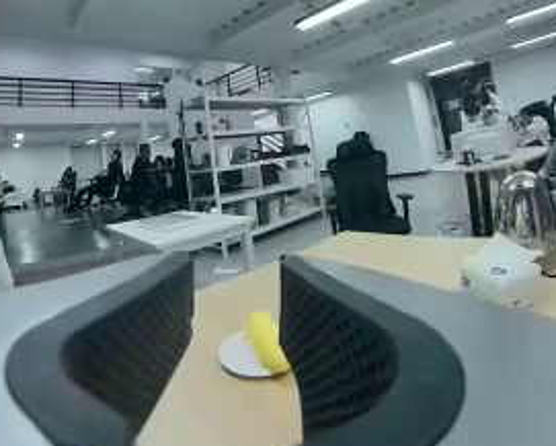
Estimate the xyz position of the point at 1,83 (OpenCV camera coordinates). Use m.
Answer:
(-4.875, -2.033, 3.790)

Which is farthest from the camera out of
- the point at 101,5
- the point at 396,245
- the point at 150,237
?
the point at 101,5

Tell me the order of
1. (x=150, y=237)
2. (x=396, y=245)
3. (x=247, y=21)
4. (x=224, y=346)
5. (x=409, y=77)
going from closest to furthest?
1. (x=224, y=346)
2. (x=396, y=245)
3. (x=150, y=237)
4. (x=247, y=21)
5. (x=409, y=77)

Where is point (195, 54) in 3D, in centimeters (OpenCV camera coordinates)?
(-109.8, -220.8, 361.6)

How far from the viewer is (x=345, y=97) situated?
16.868 ft

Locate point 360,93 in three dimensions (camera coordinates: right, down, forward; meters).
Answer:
(1.479, -2.137, 4.994)

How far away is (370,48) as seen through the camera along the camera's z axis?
14.533 ft

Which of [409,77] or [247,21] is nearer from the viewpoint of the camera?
[247,21]

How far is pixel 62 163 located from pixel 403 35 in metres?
6.46

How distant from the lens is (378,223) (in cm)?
250.0

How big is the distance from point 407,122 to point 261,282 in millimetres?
4683

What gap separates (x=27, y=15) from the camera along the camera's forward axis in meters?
2.01

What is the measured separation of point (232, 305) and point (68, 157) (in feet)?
19.02

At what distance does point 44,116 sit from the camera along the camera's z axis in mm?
4206

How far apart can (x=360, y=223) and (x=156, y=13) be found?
9.935 ft

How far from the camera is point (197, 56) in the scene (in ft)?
12.31

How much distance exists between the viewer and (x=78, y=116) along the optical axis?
450.7 centimetres

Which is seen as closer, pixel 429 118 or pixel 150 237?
pixel 150 237

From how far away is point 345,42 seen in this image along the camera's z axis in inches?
163.73

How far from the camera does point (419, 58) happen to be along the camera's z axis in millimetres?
4452

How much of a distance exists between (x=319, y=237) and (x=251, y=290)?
318.3 cm

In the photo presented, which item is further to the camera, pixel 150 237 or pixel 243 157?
pixel 243 157

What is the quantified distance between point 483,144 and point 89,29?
3.99 m
